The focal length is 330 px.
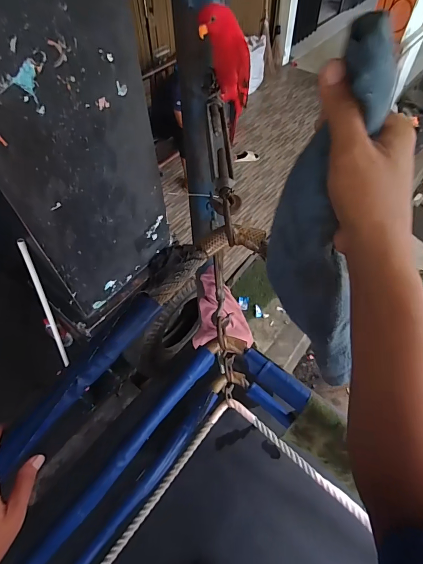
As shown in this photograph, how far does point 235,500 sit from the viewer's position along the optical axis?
1275 mm

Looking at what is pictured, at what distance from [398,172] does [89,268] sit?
1375 mm

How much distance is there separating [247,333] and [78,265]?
76.2 cm

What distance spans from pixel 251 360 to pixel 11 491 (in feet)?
1.574

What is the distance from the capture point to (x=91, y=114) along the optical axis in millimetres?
1058

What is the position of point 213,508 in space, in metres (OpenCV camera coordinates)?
(0.009, 0.856, 1.243)

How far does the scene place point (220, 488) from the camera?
4.208 ft

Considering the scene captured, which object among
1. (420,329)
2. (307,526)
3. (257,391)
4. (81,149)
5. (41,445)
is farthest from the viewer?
(41,445)

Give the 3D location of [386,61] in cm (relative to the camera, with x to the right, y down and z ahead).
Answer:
(10.5, -13.2, 19.8)

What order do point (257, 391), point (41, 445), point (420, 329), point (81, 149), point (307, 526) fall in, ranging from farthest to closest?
point (41, 445), point (307, 526), point (81, 149), point (257, 391), point (420, 329)

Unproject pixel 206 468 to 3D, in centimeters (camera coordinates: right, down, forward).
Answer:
(-1.9, 73.5, 130.1)

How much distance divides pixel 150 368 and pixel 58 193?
3.398 feet

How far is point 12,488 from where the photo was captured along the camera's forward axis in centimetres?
33.6

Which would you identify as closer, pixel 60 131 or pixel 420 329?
pixel 420 329

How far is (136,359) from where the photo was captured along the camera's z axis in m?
1.806

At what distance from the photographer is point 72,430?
6.691 ft

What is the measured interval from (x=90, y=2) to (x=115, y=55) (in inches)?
5.72

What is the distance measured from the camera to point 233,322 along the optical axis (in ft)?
3.609

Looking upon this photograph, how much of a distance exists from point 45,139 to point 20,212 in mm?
245

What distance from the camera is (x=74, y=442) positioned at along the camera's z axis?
2.004 metres

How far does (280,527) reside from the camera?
1237 millimetres

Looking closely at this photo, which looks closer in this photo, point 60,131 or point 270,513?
point 60,131

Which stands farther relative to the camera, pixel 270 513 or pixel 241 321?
pixel 270 513
